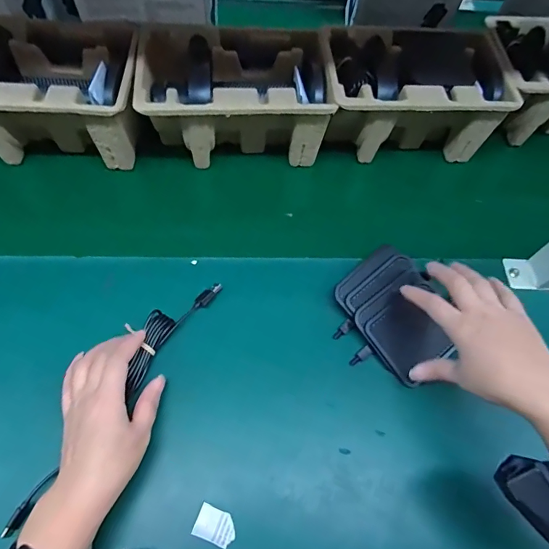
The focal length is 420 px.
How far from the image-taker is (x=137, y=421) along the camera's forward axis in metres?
0.355

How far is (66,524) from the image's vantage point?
0.305 metres

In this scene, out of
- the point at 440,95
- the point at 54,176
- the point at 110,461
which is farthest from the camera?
the point at 54,176

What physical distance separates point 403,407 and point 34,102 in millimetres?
493

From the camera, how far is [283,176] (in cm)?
59.3

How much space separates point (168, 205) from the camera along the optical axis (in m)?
0.567

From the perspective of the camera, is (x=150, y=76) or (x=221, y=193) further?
(x=221, y=193)

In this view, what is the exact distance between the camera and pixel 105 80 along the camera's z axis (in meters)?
0.468

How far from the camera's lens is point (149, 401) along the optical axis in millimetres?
373

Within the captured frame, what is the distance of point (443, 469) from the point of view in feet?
1.367

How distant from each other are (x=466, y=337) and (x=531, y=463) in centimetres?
10.3

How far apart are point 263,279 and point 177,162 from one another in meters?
0.197

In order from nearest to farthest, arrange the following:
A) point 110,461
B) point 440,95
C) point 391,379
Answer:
point 110,461
point 391,379
point 440,95

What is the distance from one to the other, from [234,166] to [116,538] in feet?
1.424

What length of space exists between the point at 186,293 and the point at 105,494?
0.218m

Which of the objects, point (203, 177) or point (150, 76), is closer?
point (150, 76)

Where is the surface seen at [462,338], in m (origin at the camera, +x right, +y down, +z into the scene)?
(0.160, 0.054, 0.358)

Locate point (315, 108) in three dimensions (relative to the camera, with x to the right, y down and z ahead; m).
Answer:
(0.046, -0.184, 0.467)

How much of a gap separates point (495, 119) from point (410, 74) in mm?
117

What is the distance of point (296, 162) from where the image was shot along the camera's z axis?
21.82 inches

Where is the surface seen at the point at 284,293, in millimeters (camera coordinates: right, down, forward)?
(12, 22, 496)

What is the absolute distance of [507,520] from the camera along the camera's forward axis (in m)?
0.400

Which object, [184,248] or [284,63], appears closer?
[284,63]
